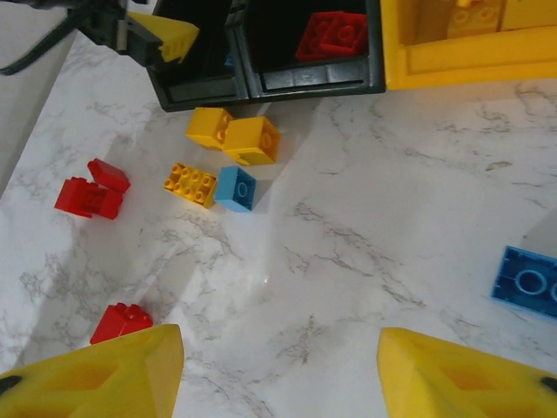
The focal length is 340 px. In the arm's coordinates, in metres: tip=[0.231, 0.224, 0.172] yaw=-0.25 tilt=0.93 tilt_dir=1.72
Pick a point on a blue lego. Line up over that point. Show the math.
Blue lego: at (526, 276)
Going straight down, the gripper lands at: (395, 352)
Gap right in the image ≈ 0.079 m
Gap up in the image ≈ 0.039 m
Image right, in the arm's axes = (cos(yaw), sin(yaw)) = (cos(-0.25), sin(-0.25)) = (0.969, -0.247)
Image up, in the arm's axes = (-sin(yaw), cos(yaw)) = (0.247, 0.969)
Move = gap right × image right + gap up × image up = 0.079 × (0.969, -0.247) + 0.039 × (0.247, 0.969) = (0.086, 0.018) m
Goal = tip + move = (0.231, 0.224) + (0.086, 0.018) = (0.317, 0.242) m
Length of the move = √(0.086² + 0.018²) = 0.088 m
Lined up already (within 0.02 m)? 0.088 ≥ 0.02, so no
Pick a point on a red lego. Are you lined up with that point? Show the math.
Red lego: at (109, 176)
Going straight down, the gripper lands at: (395, 352)
Gap right in the image ≈ -0.282 m
Gap up in the image ≈ 0.184 m
Image right, in the arm's axes = (cos(yaw), sin(yaw)) = (cos(-0.25), sin(-0.25)) = (0.969, -0.247)
Image up, in the arm's axes = (-sin(yaw), cos(yaw)) = (0.247, 0.969)
Move = gap right × image right + gap up × image up = -0.282 × (0.969, -0.247) + 0.184 × (0.247, 0.969) = (-0.228, 0.248) m
Goal = tip + move = (0.231, 0.224) + (-0.228, 0.248) = (0.003, 0.472) m
Length of the move = √((-0.228)² + 0.248²) = 0.337 m
Lined up (within 0.02 m)? 0.337 ≥ 0.02, so no
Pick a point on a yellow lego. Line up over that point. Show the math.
Yellow lego: at (252, 141)
Going straight down, the gripper lands at: (395, 352)
Gap right in the image ≈ -0.090 m
Gap up in the image ≈ 0.168 m
Image right, in the arm's axes = (cos(yaw), sin(yaw)) = (cos(-0.25), sin(-0.25)) = (0.969, -0.247)
Image up, in the arm's axes = (-sin(yaw), cos(yaw)) = (0.247, 0.969)
Move = gap right × image right + gap up × image up = -0.090 × (0.969, -0.247) + 0.168 × (0.247, 0.969) = (-0.046, 0.185) m
Goal = tip + move = (0.231, 0.224) + (-0.046, 0.185) = (0.185, 0.409) m
Length of the move = √((-0.046)² + 0.185²) = 0.191 m
Lined up already (within 0.02 m)? 0.191 ≥ 0.02, so no
